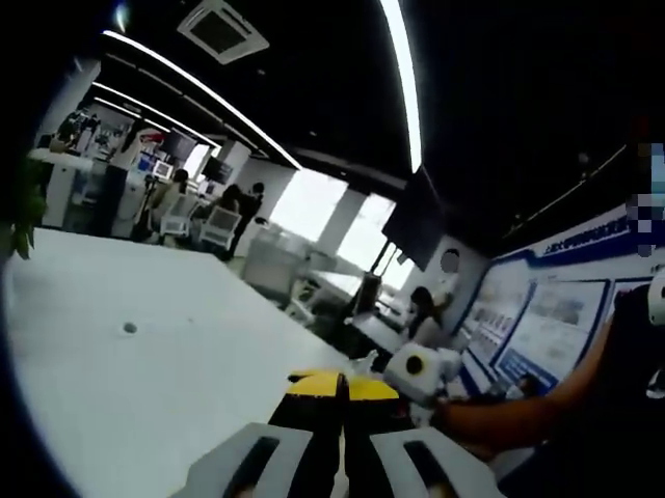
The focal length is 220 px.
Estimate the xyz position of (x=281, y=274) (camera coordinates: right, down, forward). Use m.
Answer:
(-0.480, 0.026, 1.637)

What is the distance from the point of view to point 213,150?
507.7 centimetres

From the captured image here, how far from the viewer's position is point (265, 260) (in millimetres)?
1572

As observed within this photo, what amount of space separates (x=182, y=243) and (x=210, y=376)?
119.49 inches

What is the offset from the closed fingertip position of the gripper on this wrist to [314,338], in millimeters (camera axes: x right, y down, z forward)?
(-124, 237, 776)

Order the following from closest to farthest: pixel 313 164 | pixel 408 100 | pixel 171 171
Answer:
pixel 408 100 < pixel 171 171 < pixel 313 164

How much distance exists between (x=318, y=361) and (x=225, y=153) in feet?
21.246

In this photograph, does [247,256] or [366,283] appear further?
[247,256]

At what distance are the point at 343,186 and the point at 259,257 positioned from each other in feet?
14.267

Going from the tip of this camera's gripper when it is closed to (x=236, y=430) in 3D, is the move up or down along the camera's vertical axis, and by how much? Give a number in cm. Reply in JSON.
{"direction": "down", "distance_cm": 25.8}

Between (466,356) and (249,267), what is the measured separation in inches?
119.13

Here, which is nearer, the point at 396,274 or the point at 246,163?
the point at 396,274

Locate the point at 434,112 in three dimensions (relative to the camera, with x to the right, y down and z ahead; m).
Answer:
(1.028, -1.799, 1.859)

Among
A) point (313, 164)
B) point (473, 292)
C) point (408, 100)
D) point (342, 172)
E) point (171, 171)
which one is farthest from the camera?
point (313, 164)

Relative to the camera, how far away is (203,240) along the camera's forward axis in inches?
103.41

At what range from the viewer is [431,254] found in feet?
4.161

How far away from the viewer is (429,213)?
1021mm

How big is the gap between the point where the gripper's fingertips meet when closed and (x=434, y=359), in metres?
0.152

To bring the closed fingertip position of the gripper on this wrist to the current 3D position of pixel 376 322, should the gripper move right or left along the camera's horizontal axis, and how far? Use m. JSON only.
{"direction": "right", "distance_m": 0.187}

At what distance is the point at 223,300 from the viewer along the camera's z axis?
768 mm

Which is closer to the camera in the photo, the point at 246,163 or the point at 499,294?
the point at 499,294

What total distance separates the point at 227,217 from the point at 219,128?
4.310m

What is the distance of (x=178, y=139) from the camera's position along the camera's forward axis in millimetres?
1985

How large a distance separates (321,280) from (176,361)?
204.7cm

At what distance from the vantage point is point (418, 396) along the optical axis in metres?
0.216

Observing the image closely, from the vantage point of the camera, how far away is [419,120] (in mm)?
1612

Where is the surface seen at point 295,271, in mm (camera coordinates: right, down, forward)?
(-380, 2, 1703)
